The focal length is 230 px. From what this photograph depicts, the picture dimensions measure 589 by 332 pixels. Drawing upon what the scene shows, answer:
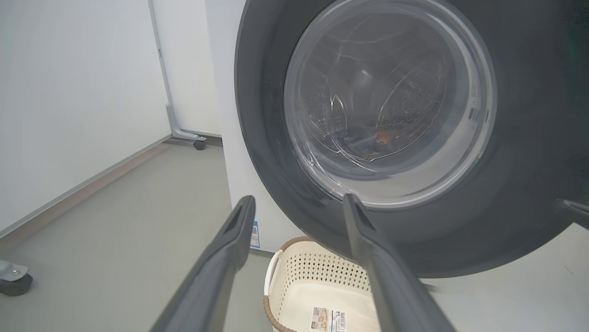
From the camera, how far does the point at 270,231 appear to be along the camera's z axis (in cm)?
55.3

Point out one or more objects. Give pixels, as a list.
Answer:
- clothes (382,136)

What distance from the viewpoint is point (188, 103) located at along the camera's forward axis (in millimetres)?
1064

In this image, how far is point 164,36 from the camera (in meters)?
0.926

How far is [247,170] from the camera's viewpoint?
0.459 m

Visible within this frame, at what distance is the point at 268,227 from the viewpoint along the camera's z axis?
0.544m

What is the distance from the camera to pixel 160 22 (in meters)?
0.900

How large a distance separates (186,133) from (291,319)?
99.2 centimetres

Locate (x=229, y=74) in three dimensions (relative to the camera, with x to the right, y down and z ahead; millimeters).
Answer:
(-106, -138, 368)

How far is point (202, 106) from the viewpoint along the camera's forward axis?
41.36 inches

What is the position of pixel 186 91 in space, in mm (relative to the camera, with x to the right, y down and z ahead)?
(-500, -312, 1037)

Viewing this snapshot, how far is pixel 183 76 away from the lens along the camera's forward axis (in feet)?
3.285
